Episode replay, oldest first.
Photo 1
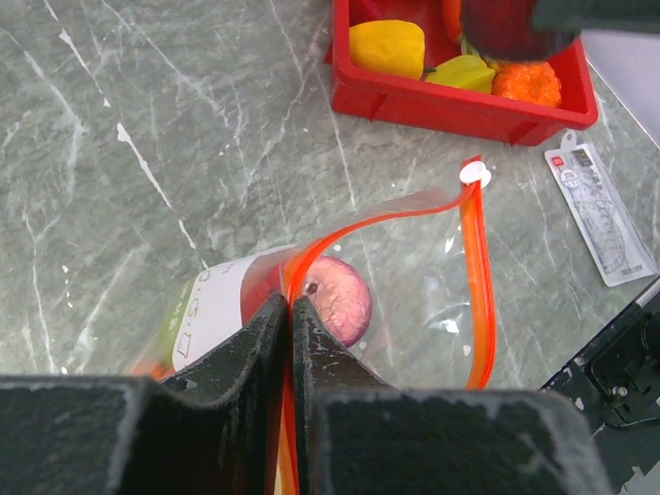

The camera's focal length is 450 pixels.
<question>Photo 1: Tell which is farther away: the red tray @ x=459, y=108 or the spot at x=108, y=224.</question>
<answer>the red tray @ x=459, y=108</answer>
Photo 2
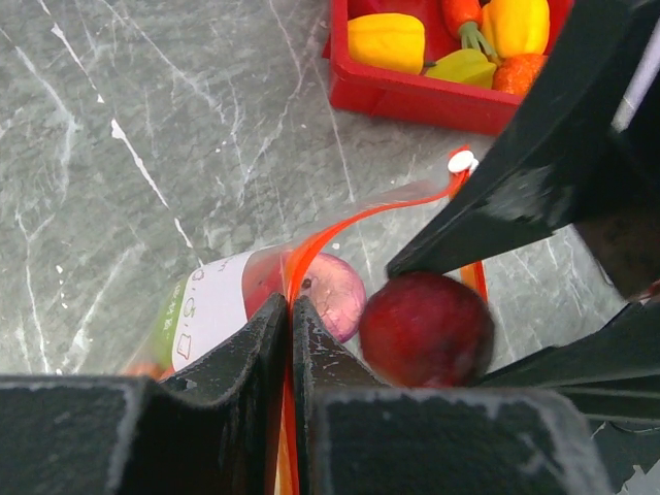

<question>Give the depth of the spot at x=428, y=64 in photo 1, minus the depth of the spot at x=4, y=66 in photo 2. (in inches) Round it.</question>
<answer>6 inches</answer>
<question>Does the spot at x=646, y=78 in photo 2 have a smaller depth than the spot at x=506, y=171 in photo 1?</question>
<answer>yes</answer>
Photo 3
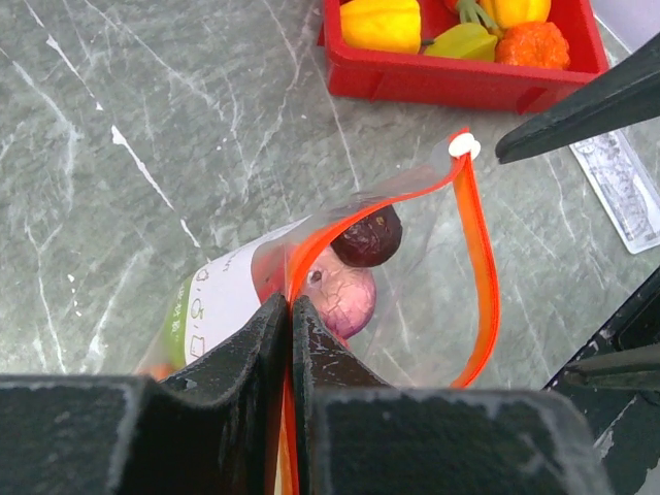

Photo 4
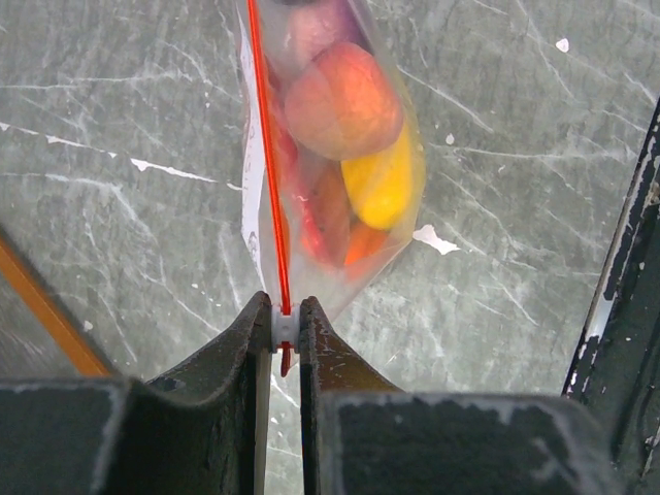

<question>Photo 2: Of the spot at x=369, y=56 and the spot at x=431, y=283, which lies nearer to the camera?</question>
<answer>the spot at x=431, y=283</answer>
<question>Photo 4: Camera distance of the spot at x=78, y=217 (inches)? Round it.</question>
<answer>around 18 inches</answer>
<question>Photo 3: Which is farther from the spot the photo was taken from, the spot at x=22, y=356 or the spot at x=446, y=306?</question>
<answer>the spot at x=446, y=306</answer>
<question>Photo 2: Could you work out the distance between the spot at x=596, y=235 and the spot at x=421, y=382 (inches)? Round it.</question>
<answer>around 3 inches</answer>
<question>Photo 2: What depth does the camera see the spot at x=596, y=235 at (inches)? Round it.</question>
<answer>around 7 inches</answer>
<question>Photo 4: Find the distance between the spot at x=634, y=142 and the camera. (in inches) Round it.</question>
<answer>around 13 inches</answer>
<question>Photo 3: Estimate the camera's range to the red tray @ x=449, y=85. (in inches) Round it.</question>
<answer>around 18 inches</answer>
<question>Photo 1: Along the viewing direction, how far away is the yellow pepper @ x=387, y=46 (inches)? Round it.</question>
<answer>around 18 inches</answer>
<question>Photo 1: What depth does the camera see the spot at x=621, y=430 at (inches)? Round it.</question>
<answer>around 18 inches</answer>
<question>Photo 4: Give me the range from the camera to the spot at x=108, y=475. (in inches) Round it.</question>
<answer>around 1 inch</answer>
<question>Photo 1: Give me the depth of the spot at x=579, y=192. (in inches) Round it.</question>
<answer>around 21 inches</answer>
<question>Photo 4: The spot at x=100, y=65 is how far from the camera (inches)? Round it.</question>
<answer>around 18 inches</answer>
